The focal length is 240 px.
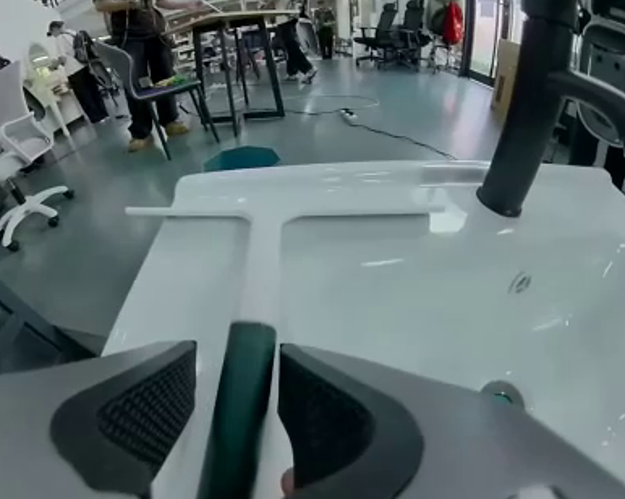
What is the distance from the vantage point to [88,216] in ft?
2.814

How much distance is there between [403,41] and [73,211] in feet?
14.503

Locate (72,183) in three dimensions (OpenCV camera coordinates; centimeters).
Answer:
(-157.9, -42.1, 107.2)

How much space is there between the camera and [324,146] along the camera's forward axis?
1.331 m

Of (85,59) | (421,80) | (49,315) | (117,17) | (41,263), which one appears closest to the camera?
(49,315)

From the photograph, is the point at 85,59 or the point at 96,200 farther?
the point at 85,59

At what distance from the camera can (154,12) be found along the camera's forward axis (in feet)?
3.126

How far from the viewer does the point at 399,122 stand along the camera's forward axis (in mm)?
1631

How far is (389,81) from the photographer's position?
261.1cm

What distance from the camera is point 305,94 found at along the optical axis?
2172 mm

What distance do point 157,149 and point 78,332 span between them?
1.355m

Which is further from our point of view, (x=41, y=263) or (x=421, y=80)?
(x=421, y=80)

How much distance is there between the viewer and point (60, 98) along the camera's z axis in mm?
1722

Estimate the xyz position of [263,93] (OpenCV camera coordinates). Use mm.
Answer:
(-462, -1719, 2330)

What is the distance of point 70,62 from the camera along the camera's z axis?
55.22 inches

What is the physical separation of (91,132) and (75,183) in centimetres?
160.9

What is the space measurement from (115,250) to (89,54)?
272.9 centimetres

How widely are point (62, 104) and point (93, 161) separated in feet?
7.279

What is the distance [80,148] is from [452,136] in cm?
316.5

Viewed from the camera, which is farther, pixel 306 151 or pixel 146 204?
pixel 306 151

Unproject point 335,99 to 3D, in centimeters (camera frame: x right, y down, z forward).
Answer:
(27.4, -133.5, 202.2)

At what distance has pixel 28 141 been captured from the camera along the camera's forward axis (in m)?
0.581

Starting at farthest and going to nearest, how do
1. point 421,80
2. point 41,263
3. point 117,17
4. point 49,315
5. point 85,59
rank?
1. point 421,80
2. point 85,59
3. point 117,17
4. point 41,263
5. point 49,315
